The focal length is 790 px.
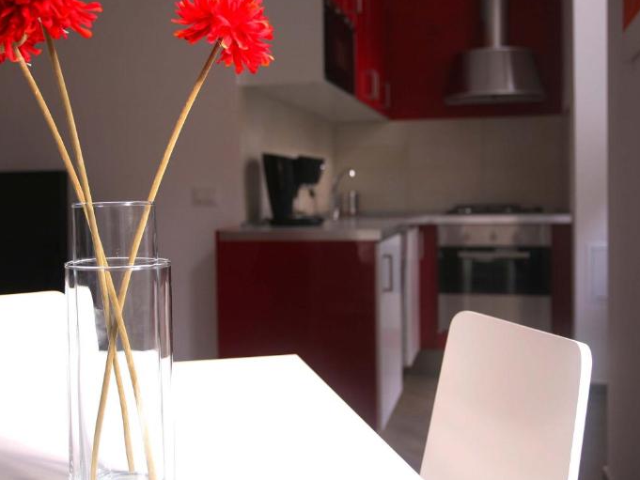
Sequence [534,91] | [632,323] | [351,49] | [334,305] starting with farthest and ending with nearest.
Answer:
[534,91] → [351,49] → [334,305] → [632,323]

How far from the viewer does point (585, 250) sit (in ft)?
12.7

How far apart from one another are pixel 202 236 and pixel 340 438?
2.34 metres

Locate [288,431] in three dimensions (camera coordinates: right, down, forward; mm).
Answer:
(-43, 256, 1064)

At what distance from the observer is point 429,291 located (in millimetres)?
4336

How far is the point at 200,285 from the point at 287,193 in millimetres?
529

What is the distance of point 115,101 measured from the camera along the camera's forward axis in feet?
11.0

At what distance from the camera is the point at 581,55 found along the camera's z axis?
3770mm

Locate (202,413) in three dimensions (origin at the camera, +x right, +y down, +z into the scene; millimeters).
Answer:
(-173, 255, 1164)

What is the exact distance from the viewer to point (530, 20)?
480 centimetres

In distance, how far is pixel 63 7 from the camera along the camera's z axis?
699 millimetres

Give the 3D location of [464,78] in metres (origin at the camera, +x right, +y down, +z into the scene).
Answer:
(0.85, -0.95, 4.62)

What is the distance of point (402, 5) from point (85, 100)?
7.87ft

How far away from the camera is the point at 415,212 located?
495 centimetres

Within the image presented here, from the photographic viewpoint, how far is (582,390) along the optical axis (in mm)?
931

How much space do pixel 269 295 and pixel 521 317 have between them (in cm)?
172

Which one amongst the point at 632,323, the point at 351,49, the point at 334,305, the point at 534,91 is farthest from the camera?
the point at 534,91

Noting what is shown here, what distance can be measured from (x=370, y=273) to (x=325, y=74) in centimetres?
87

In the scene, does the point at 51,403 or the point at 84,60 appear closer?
the point at 51,403

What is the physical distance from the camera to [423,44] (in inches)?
196

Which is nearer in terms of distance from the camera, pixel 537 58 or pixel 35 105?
pixel 35 105

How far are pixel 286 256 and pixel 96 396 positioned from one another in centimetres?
229
